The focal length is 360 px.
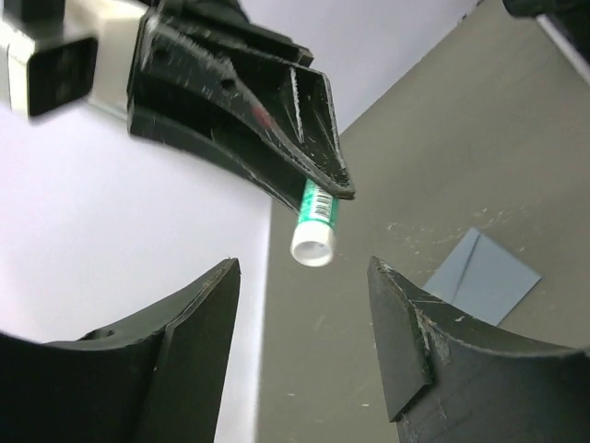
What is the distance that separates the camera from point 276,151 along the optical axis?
18.6 centimetres

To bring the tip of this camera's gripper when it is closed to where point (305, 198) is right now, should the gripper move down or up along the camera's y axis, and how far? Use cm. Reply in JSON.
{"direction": "up", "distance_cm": 3.1}

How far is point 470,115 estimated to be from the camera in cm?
54.6

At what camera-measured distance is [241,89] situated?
17.8 centimetres

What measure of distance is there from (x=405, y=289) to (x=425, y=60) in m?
0.708

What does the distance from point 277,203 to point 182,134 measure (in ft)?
2.663

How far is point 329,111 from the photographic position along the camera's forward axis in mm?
208

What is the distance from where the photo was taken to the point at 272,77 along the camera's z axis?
0.202 m

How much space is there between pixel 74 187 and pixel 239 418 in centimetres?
58.9

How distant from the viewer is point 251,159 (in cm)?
19.9

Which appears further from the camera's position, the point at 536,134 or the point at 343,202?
the point at 343,202

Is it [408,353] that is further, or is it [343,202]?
[343,202]

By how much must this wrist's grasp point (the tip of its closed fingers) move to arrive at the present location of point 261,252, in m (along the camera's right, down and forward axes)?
(-0.104, 0.062, 0.821)

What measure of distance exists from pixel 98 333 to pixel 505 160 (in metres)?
0.514

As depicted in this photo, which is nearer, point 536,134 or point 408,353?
point 408,353

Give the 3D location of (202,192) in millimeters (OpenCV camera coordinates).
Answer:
(-258, -78, 953)

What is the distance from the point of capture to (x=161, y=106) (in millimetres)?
190

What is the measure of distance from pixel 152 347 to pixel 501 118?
21.93 inches

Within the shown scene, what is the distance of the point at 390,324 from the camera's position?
109mm

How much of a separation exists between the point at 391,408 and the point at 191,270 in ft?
2.517

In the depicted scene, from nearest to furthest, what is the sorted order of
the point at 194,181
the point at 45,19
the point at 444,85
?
the point at 45,19 < the point at 444,85 < the point at 194,181

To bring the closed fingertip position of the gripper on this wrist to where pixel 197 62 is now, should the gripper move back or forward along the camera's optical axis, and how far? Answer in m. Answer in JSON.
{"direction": "forward", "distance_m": 0.021}

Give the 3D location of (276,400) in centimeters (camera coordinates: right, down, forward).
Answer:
(-4.5, 33.6, 67.7)

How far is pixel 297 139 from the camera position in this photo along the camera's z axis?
0.629ft

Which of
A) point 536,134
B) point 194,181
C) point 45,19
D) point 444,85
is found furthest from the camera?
point 194,181

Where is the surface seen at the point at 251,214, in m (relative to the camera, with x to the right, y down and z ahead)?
(-0.137, -0.021, 1.019)

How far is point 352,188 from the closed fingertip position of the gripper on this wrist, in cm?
6.0
